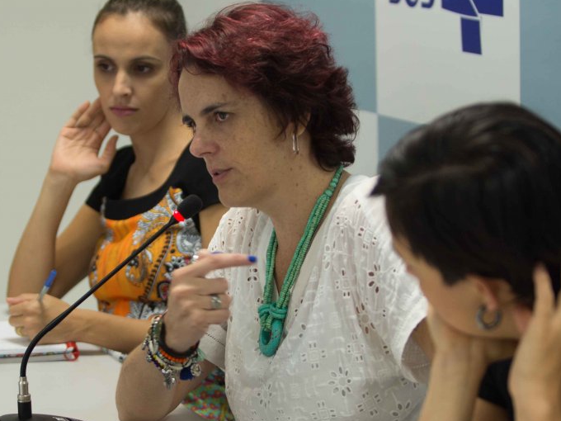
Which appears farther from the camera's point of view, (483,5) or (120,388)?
(483,5)

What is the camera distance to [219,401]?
2.06 meters

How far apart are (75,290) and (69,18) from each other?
1073mm

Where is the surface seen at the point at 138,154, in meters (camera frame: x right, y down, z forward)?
(-0.33, -0.13, 2.54)

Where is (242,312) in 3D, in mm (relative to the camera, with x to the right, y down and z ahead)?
(-59, 159, 1725)

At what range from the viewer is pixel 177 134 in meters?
2.45

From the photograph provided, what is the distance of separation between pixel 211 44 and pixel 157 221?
28.8 inches

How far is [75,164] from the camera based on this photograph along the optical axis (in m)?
2.66

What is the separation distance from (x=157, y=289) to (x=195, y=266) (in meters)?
0.77

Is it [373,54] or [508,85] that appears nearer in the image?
[508,85]

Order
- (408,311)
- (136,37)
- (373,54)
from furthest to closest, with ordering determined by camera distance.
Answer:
(373,54) > (136,37) > (408,311)

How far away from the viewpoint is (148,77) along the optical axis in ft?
8.09

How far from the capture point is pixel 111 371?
2.00m

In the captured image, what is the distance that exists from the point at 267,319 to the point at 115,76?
103cm

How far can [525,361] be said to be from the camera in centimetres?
108

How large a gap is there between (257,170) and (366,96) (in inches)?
55.5

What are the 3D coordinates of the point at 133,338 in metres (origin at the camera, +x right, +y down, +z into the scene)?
(-0.28, 0.25, 2.12)

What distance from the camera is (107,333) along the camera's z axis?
2.11 m

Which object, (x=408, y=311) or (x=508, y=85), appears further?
(x=508, y=85)

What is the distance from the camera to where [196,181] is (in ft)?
7.57

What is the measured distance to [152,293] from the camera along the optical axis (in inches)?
89.9

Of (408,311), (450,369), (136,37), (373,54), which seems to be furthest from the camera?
(373,54)

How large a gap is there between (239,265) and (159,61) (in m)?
1.10
